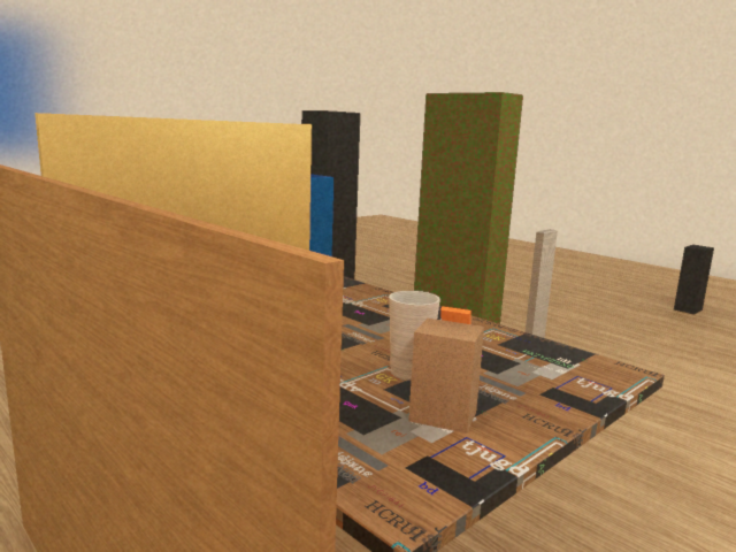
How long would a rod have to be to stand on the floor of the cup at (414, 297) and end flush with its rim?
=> 153 mm
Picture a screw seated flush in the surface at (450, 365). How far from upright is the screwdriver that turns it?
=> 90°
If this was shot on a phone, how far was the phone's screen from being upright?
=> 14°
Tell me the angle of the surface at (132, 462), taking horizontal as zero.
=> 90°
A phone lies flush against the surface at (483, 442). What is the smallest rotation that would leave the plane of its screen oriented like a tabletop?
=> 0°
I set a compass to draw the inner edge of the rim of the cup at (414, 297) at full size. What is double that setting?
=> 91 mm
